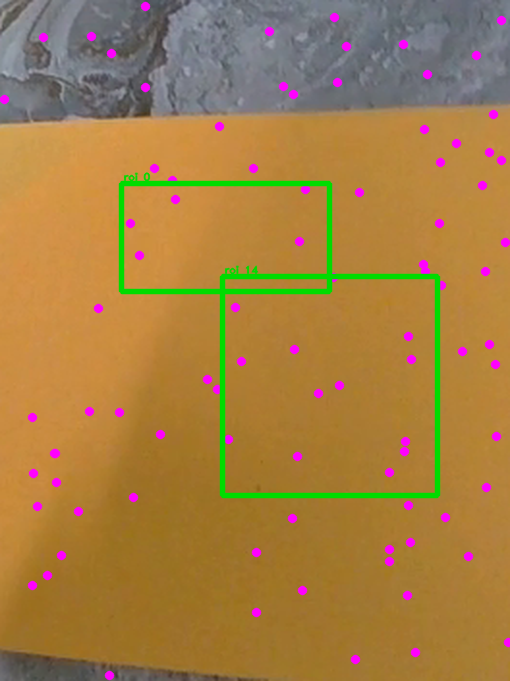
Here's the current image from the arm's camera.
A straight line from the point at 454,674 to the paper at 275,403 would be 0.044 meters long.
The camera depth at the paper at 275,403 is 0.123 meters.
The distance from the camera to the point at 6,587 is 0.114 meters.
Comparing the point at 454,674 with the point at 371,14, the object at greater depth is the point at 371,14.
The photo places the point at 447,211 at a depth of 0.136 meters.
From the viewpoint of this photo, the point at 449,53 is 0.153 meters away.
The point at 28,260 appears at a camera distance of 0.140 meters.
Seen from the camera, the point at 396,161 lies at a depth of 0.142 meters.
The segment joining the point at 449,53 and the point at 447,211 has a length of 0.040 meters.
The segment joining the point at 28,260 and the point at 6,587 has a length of 0.058 meters.
